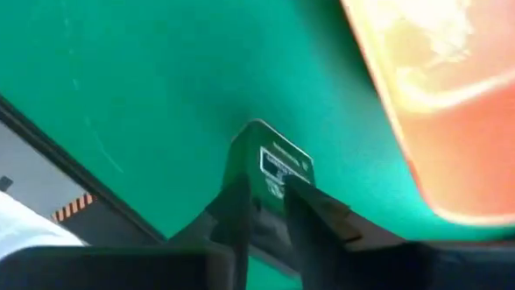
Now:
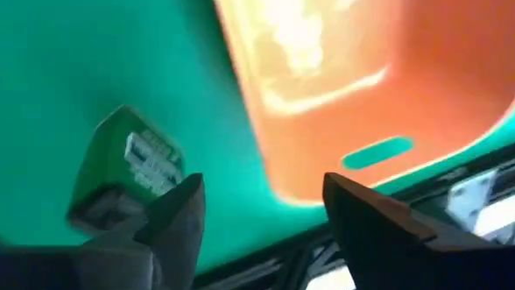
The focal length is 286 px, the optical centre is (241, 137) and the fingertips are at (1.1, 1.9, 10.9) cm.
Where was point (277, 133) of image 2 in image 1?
[422, 133]
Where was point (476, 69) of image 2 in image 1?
out of view
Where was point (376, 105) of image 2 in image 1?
out of view
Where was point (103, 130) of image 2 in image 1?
[238, 144]
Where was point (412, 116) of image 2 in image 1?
out of view
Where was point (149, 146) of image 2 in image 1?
[280, 157]
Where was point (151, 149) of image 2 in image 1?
[283, 159]
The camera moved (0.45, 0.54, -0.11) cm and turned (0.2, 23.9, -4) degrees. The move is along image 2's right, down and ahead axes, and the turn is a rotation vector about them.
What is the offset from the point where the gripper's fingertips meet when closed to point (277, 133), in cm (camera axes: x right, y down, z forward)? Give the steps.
Match in image 1: (422, 133)
Lens distortion: small
With the camera's turn undone = (422, 133) rotated by (-0.2, -23.9, 4) degrees = (283, 142)
Parallax in y = 142 - 133 = 9 px, too small to triangulate
Depth ≈ 20.3 cm
Right of the camera = (x - centre x) · depth / focal length = (277 - 241) · 20.3 / 286 = 2.6 cm
Down from the camera = (y - centre y) · depth / focal length = (133 - 137) · 20.3 / 286 = -0.3 cm
From the fingertips = (right, down, depth) - fingertips = (2.6, -0.3, 20.3) - (1.1, 1.9, 10.9) = (1.5, -2.2, 9.4) cm
Between the fingers? no
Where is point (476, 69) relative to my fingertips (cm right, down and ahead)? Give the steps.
Match in image 1: out of view, so can't triangulate
Depth ≈ 16.1 cm
Right of the camera ≈ 13.4 cm
Down from the camera ≈ -3.9 cm
From the fingertips = (right, down, depth) - fingertips = (13.4, -3.9, 16.1) - (1.1, 1.9, 10.9) = (12.3, -5.8, 5.2) cm
Between the fingers? no
